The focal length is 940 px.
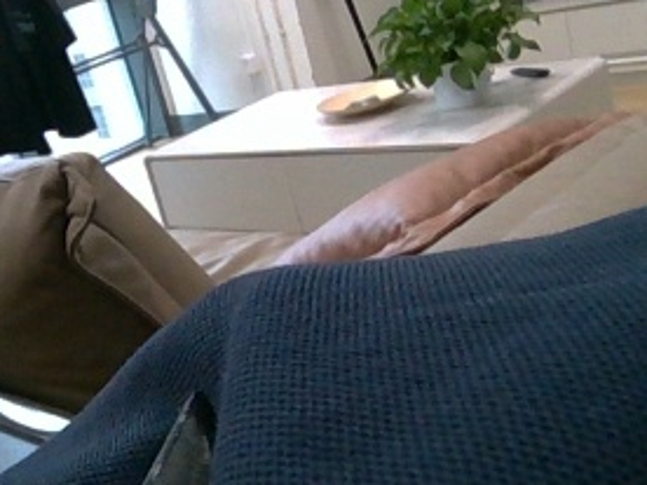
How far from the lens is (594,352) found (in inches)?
3.22

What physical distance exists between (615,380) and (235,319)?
3.9 cm

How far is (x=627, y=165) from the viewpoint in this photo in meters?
0.868

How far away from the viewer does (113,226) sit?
2.152 ft

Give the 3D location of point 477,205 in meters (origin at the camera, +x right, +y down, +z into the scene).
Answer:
(0.153, -0.038, 1.008)

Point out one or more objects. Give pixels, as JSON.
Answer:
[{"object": "white table", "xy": [341, 141]}, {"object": "plant", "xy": [451, 33]}]

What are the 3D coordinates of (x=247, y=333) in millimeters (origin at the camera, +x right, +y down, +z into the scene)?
(-8, 9, 95)

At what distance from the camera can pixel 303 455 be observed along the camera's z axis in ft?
0.249

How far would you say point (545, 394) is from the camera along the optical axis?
0.077 meters

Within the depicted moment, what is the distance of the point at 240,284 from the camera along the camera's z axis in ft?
0.355

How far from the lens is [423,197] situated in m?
1.044

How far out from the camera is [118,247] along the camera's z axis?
657 mm
